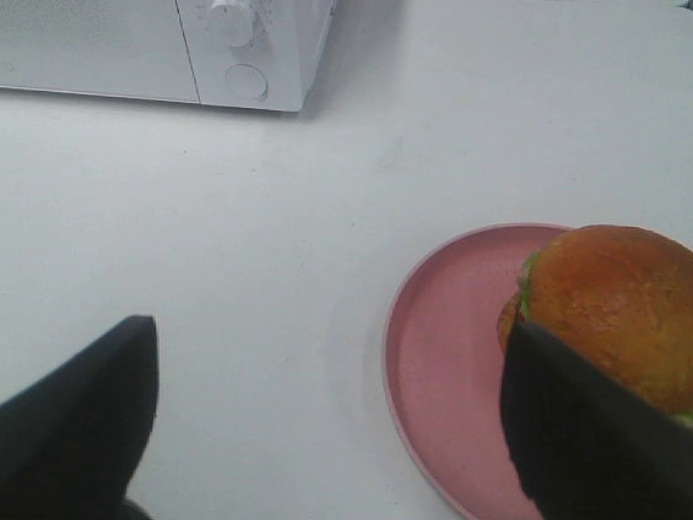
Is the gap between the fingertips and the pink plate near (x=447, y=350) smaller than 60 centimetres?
Yes
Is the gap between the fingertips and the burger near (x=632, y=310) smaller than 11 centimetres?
No
